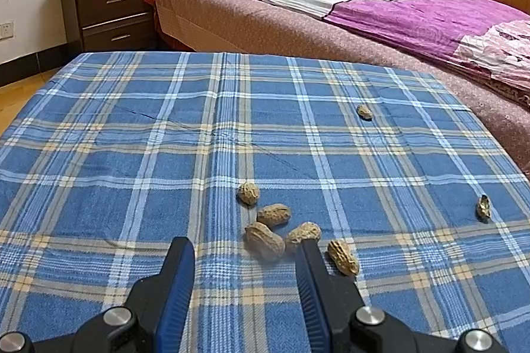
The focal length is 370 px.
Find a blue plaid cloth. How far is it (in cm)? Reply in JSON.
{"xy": [133, 151], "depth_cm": 32.3}
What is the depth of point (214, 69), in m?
0.473
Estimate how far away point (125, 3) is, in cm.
160.2
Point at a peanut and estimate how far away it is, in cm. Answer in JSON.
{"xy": [261, 239], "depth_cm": 23.4}
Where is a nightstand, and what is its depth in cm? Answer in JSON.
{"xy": [107, 15], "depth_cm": 156.8}
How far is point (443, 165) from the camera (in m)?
0.331
